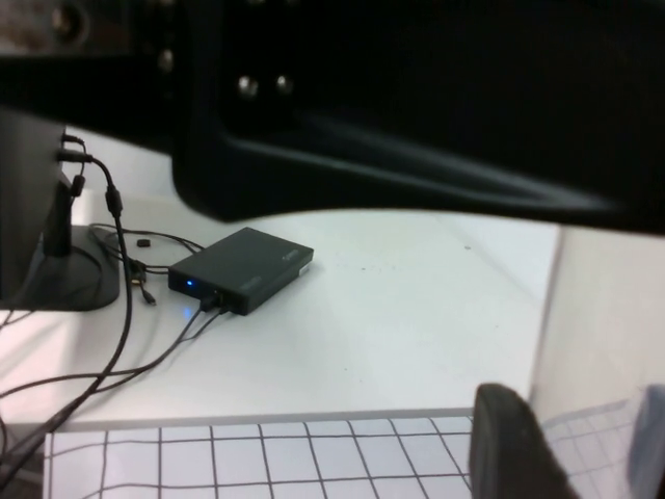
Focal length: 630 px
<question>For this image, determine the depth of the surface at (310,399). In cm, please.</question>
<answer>54.2 centimetres</answer>
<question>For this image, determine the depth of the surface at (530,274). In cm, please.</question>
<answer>86.4 centimetres</answer>
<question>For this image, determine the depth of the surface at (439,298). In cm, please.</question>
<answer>76.2 centimetres</answer>
